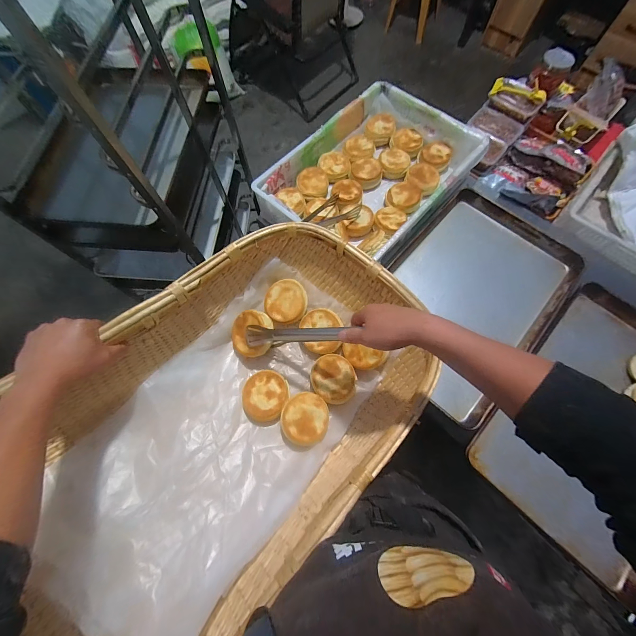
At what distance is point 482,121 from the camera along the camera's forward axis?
1.071 meters

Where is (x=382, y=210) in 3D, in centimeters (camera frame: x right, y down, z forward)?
(19.1, -31.8, 85.7)

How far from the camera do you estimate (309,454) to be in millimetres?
587

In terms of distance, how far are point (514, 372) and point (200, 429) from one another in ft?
1.822

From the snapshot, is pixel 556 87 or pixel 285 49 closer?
pixel 556 87

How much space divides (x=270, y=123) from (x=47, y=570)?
8.344 feet

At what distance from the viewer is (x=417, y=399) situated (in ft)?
1.667

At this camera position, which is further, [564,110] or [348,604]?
[564,110]

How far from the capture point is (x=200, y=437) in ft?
1.910

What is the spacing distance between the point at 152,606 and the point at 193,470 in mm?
184

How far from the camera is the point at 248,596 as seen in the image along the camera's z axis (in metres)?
0.407

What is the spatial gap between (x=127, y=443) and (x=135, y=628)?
263 mm

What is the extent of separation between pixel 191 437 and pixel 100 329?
267 mm

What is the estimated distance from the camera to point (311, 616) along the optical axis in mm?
222

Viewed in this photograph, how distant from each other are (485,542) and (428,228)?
1.411m

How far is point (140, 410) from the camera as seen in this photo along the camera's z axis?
0.568 meters

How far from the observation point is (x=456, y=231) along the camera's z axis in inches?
34.44

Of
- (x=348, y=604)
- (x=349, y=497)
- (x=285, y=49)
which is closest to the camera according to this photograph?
(x=348, y=604)

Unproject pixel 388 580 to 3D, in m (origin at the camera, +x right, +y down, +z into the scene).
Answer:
(0.060, 0.226, 0.249)

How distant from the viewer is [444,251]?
853 mm

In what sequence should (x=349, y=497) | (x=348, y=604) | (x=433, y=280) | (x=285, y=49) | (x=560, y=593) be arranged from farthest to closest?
(x=285, y=49), (x=560, y=593), (x=433, y=280), (x=349, y=497), (x=348, y=604)

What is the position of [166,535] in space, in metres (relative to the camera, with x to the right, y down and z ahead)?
(-0.258, 0.370, 0.492)

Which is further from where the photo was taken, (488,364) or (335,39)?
(335,39)
